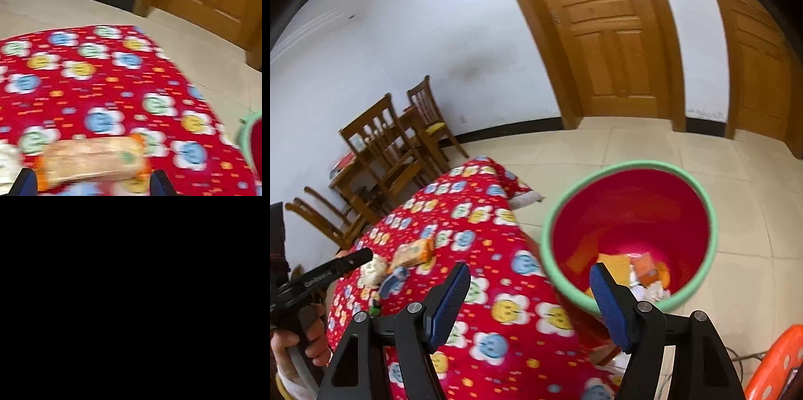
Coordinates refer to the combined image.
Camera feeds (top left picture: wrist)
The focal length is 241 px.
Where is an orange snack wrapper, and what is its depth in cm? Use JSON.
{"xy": [94, 161], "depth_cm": 20.2}
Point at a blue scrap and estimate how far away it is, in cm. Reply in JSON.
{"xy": [77, 194], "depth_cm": 18.4}
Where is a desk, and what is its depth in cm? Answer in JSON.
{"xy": [59, 96], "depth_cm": 27.5}
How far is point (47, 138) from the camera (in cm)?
23.5
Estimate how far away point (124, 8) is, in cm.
161.8
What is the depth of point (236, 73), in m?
1.33
